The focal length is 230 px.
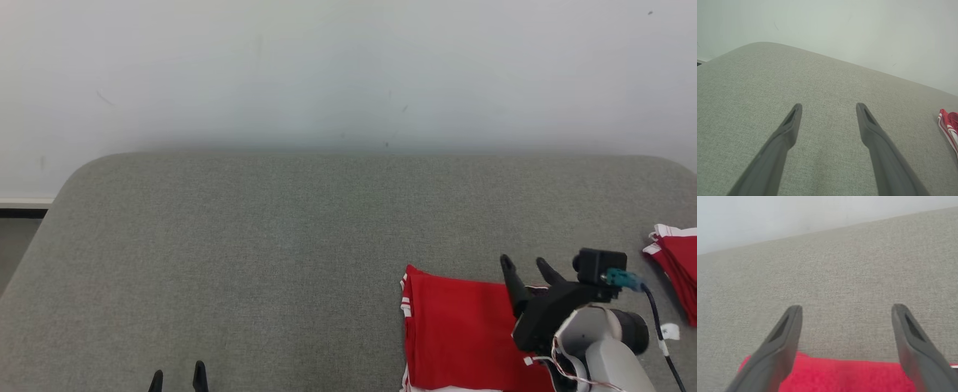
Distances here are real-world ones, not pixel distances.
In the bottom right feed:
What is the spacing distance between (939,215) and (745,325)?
319 millimetres

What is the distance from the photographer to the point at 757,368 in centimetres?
7.6

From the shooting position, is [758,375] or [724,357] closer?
[758,375]

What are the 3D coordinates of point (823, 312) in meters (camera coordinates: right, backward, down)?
(-0.004, -0.258, 0.021)

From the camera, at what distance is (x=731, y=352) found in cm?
26.5

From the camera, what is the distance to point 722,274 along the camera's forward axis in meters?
0.398

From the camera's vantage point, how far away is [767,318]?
11.09 inches

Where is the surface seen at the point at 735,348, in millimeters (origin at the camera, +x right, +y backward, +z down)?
(-105, -267, 62)

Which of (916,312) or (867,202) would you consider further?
(867,202)

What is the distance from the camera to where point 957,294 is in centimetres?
21.5

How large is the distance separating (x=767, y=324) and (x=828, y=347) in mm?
89

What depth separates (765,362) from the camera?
0.259 ft

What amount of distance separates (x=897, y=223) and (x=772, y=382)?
1.108 feet

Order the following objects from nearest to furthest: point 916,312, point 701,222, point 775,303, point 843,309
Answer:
point 916,312, point 843,309, point 775,303, point 701,222

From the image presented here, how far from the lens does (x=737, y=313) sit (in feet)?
1.008

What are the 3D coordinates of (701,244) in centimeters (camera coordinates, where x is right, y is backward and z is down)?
(-35.4, -68.1, -13.8)

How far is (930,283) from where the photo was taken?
0.775 ft

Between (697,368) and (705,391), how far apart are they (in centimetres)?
3.5

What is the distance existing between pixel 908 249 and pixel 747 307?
22.6cm

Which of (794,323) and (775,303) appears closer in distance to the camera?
(794,323)

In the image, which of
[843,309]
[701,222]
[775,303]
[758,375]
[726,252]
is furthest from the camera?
[701,222]

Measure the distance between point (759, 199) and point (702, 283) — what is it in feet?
0.861

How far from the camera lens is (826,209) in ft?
1.787
